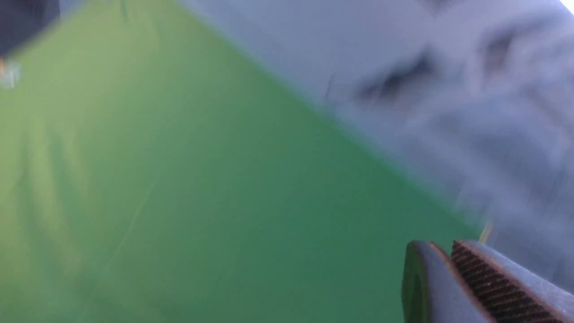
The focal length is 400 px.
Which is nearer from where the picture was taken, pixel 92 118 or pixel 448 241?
pixel 92 118

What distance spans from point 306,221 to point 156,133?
1.002ft

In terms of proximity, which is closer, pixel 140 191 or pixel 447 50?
pixel 140 191

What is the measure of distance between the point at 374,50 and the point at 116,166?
21.28 inches

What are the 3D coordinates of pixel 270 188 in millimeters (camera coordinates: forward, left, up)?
(731, 32, -39)

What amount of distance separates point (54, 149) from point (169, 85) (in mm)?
209

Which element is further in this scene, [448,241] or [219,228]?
[448,241]

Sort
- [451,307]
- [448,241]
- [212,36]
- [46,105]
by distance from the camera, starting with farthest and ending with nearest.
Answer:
1. [448,241]
2. [212,36]
3. [46,105]
4. [451,307]

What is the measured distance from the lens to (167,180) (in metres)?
0.679

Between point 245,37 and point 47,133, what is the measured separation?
1.380 ft

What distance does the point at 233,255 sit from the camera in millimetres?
693

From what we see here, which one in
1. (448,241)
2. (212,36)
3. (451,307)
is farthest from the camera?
(448,241)

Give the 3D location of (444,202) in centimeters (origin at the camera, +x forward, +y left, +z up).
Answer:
(84.7, -32.6, -7.6)

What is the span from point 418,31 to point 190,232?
57.4 cm

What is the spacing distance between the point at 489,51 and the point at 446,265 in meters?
0.818

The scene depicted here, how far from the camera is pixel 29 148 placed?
639 millimetres

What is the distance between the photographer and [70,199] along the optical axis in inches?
24.79

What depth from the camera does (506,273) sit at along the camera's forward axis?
0.092 meters

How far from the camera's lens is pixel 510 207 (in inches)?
37.69

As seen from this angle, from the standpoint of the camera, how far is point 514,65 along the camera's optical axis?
800 millimetres

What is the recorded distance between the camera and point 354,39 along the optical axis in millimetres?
826

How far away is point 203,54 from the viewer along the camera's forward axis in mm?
733

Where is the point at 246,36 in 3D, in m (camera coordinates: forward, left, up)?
(0.848, 0.088, 0.273)
